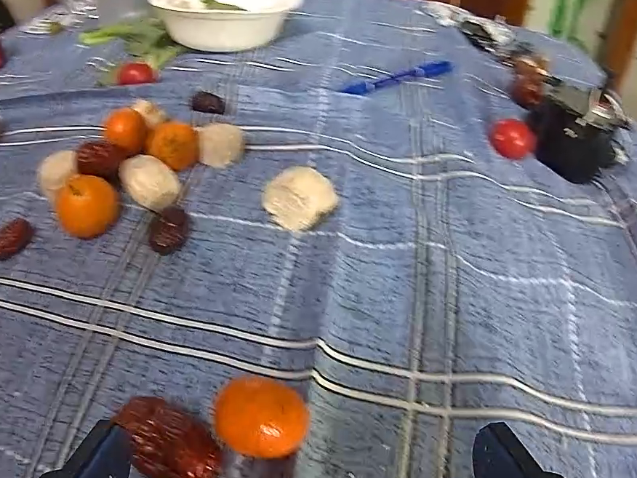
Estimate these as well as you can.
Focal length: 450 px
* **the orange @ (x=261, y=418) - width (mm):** 33
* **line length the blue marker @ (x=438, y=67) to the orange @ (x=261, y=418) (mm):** 370
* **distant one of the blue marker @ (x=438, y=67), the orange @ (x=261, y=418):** blue marker
